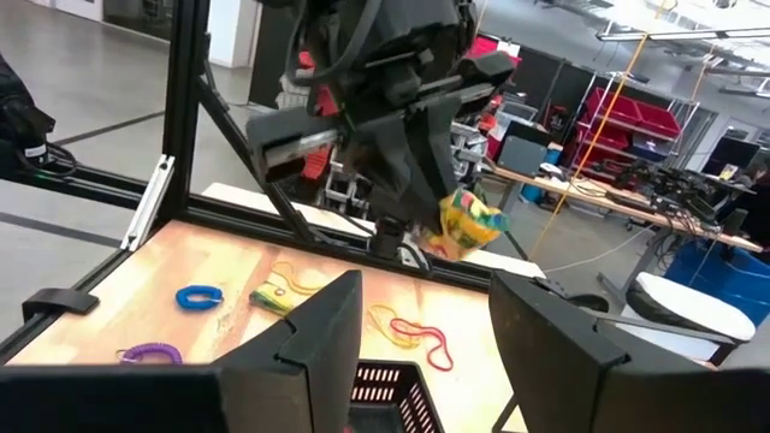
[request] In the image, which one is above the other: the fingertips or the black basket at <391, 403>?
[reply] In the image, the fingertips are above the black basket at <391, 403>.
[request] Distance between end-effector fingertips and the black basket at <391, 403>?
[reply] The fingertips are 36.3 cm from the black basket at <391, 403>.
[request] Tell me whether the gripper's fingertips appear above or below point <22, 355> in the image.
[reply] The gripper's fingertips appear above point <22, 355> in the image.
